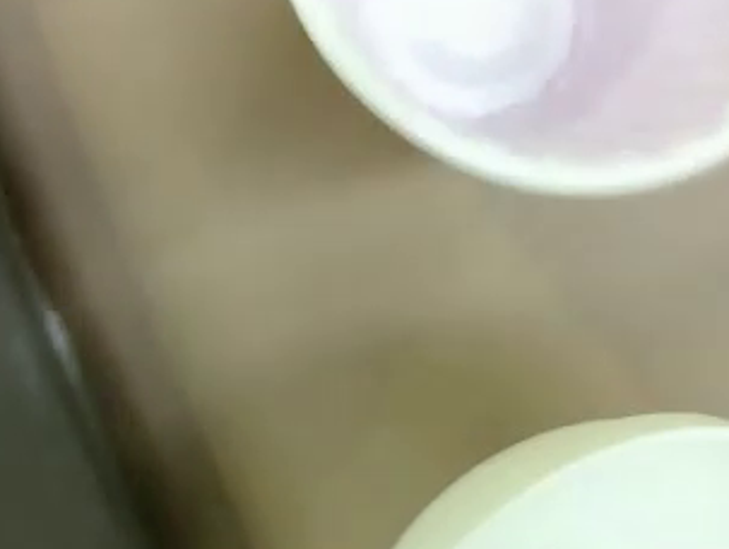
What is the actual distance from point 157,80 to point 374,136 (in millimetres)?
63

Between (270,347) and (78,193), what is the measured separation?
7.1 cm

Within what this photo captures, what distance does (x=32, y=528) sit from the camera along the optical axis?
0.803 feet

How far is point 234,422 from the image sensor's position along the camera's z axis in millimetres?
255

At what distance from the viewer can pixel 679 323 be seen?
277 millimetres

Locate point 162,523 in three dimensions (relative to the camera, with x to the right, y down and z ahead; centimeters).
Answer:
(-6.2, 7.6, 25.6)

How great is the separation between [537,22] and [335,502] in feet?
0.514

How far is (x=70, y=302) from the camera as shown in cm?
24.0

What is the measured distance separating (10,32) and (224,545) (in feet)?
0.548

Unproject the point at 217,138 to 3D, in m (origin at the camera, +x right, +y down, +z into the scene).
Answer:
(-0.040, -0.039, 0.241)

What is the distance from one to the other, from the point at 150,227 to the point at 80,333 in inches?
1.44

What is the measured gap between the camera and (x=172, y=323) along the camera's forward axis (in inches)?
9.70

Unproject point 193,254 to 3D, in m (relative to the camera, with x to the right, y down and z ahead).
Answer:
(-0.048, -0.006, 0.244)

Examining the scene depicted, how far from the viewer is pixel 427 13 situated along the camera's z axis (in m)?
0.240

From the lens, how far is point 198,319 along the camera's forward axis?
0.812ft

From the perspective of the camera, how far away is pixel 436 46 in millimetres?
242

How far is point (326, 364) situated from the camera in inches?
10.10

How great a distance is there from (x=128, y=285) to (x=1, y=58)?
0.245 ft
